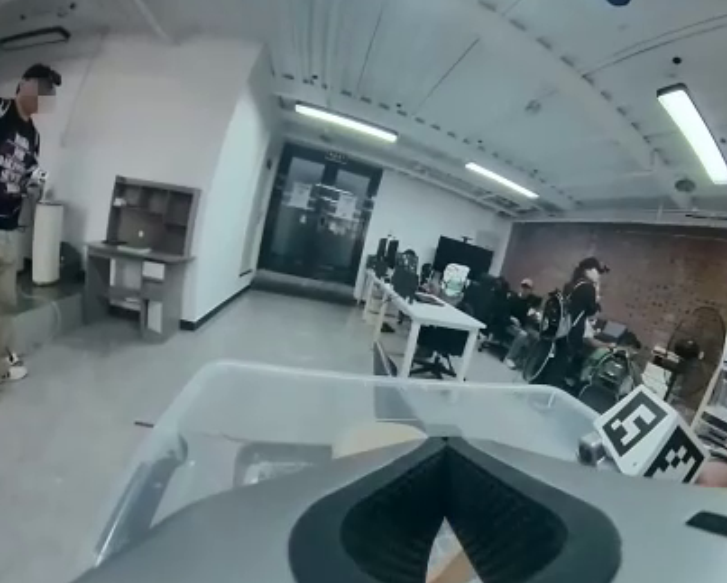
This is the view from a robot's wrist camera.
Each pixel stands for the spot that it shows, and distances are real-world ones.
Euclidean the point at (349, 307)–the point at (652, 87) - 4.98 m
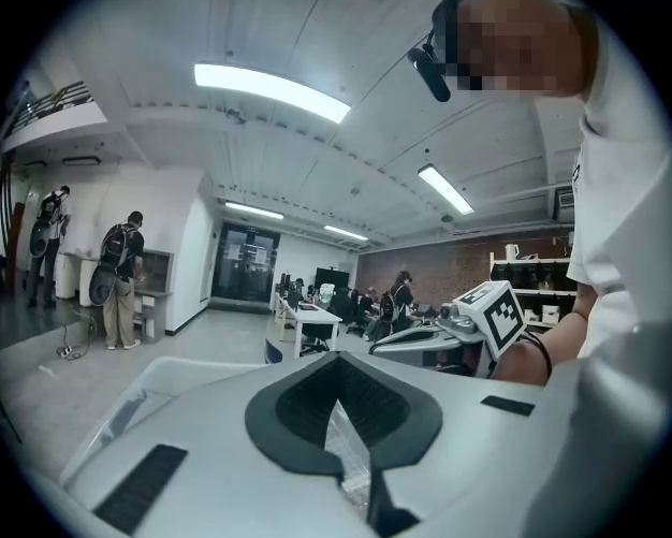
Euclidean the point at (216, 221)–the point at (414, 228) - 5.24 m
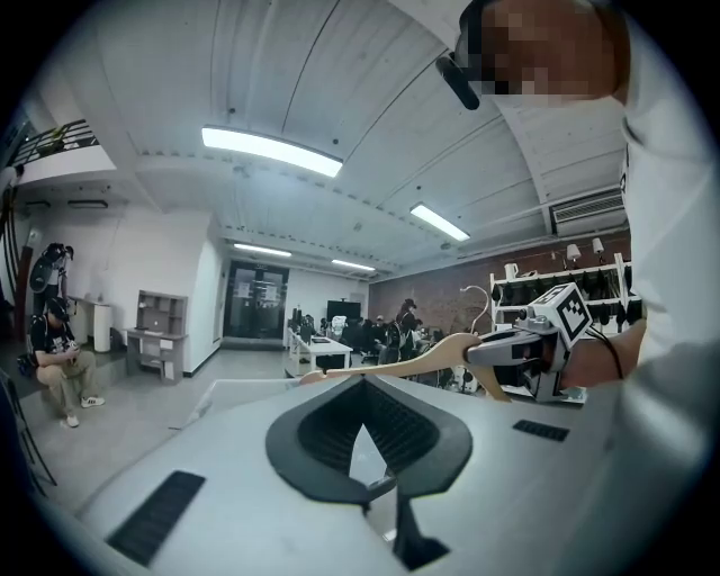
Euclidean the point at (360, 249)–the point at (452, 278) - 2.34 m
